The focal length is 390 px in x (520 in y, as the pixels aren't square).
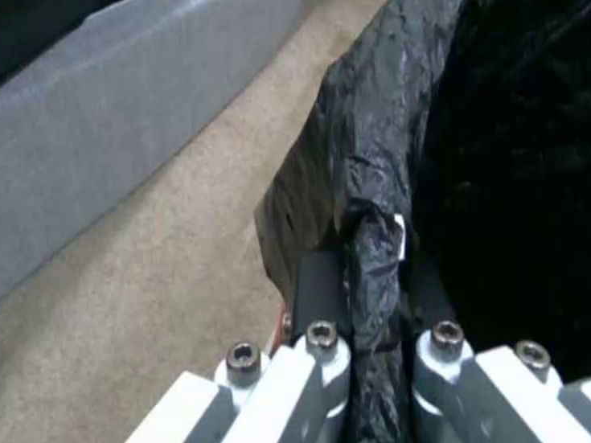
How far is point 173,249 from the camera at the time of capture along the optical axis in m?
0.527

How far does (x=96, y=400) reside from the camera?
1.377 ft

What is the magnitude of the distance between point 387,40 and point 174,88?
469mm

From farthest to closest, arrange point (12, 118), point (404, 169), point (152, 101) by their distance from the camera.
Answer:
point (152, 101) → point (12, 118) → point (404, 169)

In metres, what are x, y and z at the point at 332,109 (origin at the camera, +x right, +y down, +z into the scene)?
(0.012, -0.026, 0.120)

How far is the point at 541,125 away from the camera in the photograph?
183 millimetres

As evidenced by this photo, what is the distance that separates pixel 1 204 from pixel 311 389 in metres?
0.440

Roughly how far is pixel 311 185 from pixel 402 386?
61 mm

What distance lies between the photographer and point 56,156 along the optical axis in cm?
43.3

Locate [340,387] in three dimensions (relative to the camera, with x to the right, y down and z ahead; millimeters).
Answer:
(10, 28, 87)

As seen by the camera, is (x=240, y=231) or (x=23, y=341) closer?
(x=23, y=341)

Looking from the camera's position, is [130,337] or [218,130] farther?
[218,130]

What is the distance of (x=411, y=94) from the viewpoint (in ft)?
0.374

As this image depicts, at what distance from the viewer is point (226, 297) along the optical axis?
1.643 feet

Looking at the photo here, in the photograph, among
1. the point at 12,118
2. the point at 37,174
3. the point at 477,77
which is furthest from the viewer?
the point at 37,174

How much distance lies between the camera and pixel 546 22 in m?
0.160

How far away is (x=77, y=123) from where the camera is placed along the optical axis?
437 millimetres

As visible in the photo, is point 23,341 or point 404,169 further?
point 23,341

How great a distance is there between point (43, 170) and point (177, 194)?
176 mm

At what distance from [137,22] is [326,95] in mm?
402

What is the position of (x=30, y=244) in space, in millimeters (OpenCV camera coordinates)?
(-296, 20, 457)

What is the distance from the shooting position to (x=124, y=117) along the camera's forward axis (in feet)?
1.599

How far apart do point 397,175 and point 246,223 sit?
1.541 feet
